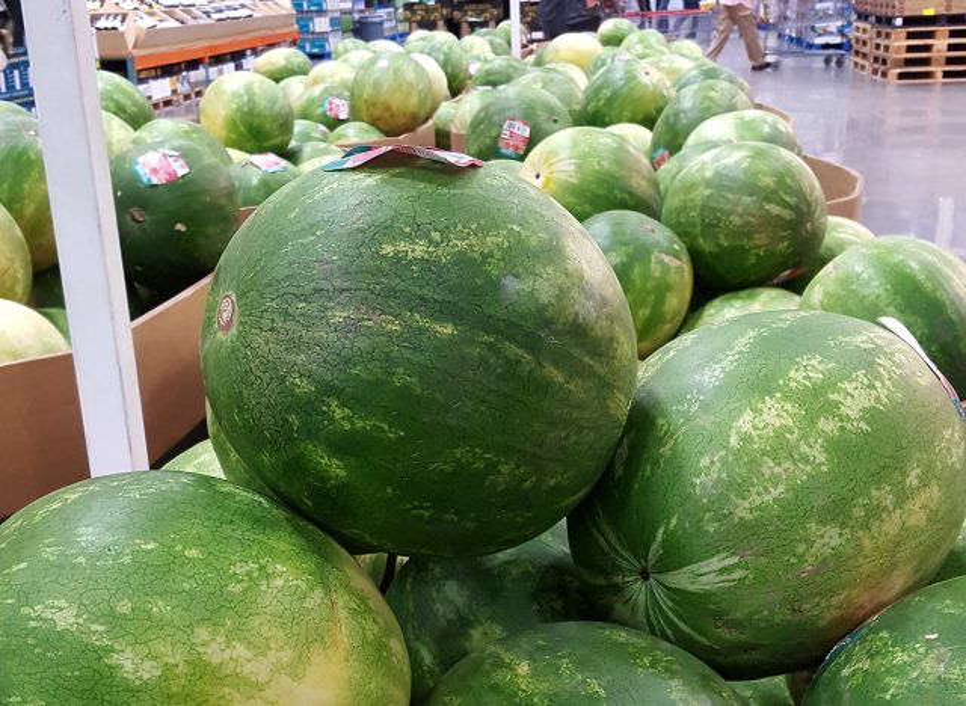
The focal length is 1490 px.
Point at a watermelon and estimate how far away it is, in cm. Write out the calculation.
Position in the image: (420, 355)
Edge pixels: (212, 288), (622, 421)
Span in pixels = sqrt((622 - 212)**2 + (421 - 288)**2) = 431 px
Physical span ~ 28.0 cm
Distance = focal length * physical span / span in pixels = 1490 * 28.0 / 431 = 96.8 cm
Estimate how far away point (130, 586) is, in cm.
90.8
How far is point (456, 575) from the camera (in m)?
1.057
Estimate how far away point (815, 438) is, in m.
0.995
